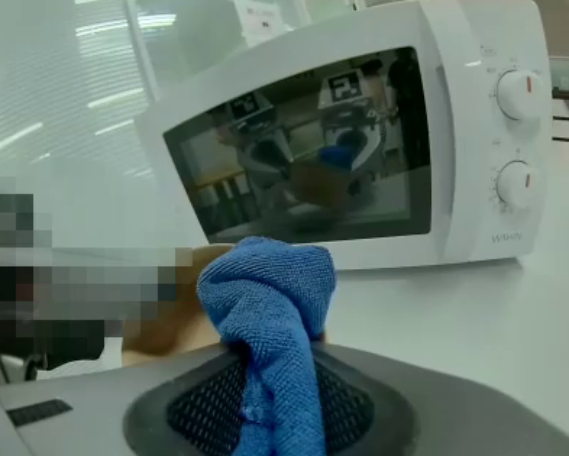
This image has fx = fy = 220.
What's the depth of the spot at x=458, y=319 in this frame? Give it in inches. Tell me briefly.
6.0in from the camera.
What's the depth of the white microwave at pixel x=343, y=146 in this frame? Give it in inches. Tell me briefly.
7.1in from the camera.
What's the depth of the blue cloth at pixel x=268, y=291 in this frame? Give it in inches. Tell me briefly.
3.7in from the camera.
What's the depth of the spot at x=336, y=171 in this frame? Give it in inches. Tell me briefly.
7.6in from the camera.
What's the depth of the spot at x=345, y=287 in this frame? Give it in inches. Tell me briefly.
9.0in from the camera.
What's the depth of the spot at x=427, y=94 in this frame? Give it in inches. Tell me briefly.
5.4in from the camera.
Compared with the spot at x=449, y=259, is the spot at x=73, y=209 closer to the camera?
nope
